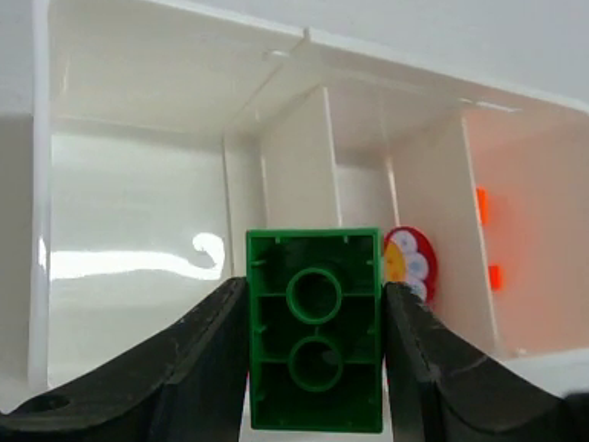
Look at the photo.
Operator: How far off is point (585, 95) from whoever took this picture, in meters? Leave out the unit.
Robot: 0.504
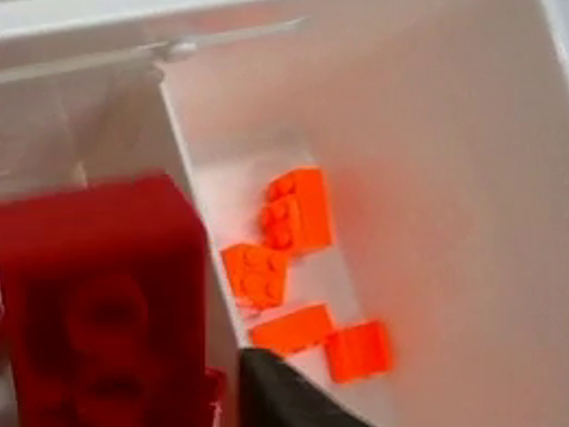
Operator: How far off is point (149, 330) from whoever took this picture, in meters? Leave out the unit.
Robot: 0.128
